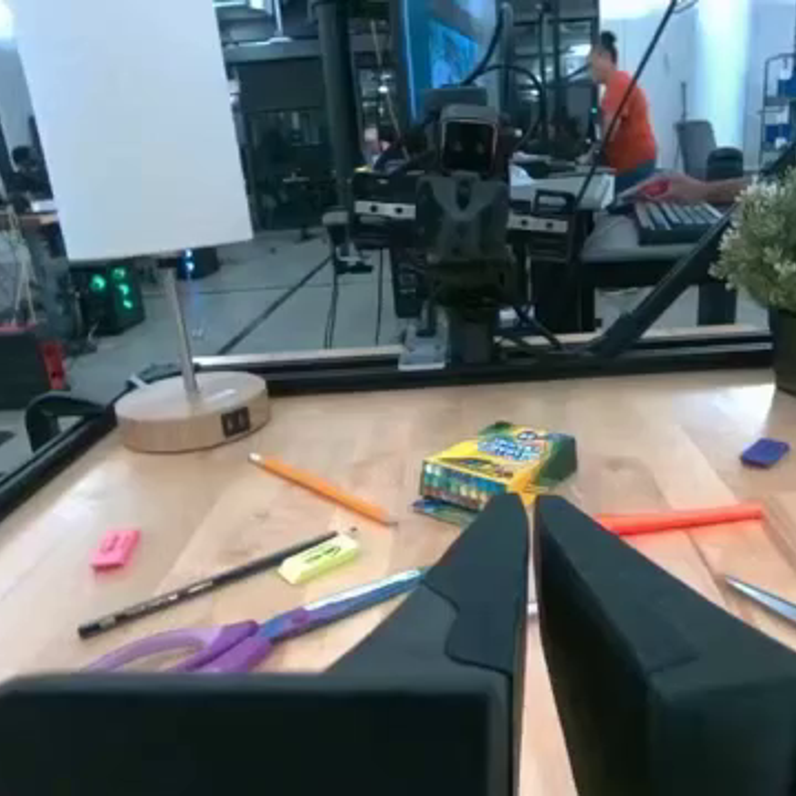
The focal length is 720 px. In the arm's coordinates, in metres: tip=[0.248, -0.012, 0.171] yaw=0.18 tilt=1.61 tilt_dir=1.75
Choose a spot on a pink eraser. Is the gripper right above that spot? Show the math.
Pink eraser: at (118, 542)
Going straight down, the gripper lands: below the image
Error right in the image ≈ -0.254 m
Error up in the image ≈ 0.326 m
Image right, in the arm's axes = (cos(yaw), sin(yaw)) = (cos(0.18), sin(0.18)) = (0.984, 0.179)
Image up, in the arm's axes = (-sin(yaw), cos(yaw)) = (-0.179, 0.984)
Move = error right * image right + error up * image up = -0.254 * (0.984, 0.179) + 0.326 * (-0.179, 0.984) = (-0.308, 0.275) m
New position = tip + move = (0.248, -0.012) + (-0.308, 0.275) = (-0.060, 0.263) m
Distance to move = sqrt((-0.308)^2 + 0.275^2) = 0.413 m
Lined up (within 0.02 m)? 0.413 >= 0.02, so no
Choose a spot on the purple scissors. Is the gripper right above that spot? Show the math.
Purple scissors: at (231, 648)
Going straight down, the gripper lands: below the image
Error right in the image ≈ -0.141 m
Error up in the image ≈ 0.210 m
Image right, in the arm's axes = (cos(yaw), sin(yaw)) = (cos(0.18), sin(0.18)) = (0.984, 0.179)
Image up, in the arm's axes = (-sin(yaw), cos(yaw)) = (-0.179, 0.984)
Move = error right * image right + error up * image up = -0.141 * (0.984, 0.179) + 0.210 * (-0.179, 0.984) = (-0.176, 0.181) m
New position = tip + move = (0.248, -0.012) + (-0.176, 0.181) = (0.072, 0.169) m
Distance to move = sqrt((-0.176)^2 + 0.181^2) = 0.252 m
Lined up (within 0.02 m)? 0.252 >= 0.02, so no
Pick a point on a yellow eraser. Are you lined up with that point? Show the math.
Yellow eraser: at (315, 562)
Going straight down, the gripper lands: below the image
Error right in the image ≈ -0.115 m
Error up in the image ≈ 0.292 m
Image right, in the arm's axes = (cos(yaw), sin(yaw)) = (cos(0.18), sin(0.18)) = (0.984, 0.179)
Image up, in the arm's axes = (-sin(yaw), cos(yaw)) = (-0.179, 0.984)
Move = error right * image right + error up * image up = -0.115 * (0.984, 0.179) + 0.292 * (-0.179, 0.984) = (-0.165, 0.267) m
New position = tip + move = (0.248, -0.012) + (-0.165, 0.267) = (0.083, 0.255) m
Distance to move = sqrt((-0.165)^2 + 0.267^2) = 0.314 m
Lined up (within 0.02 m)? 0.314 >= 0.02, so no
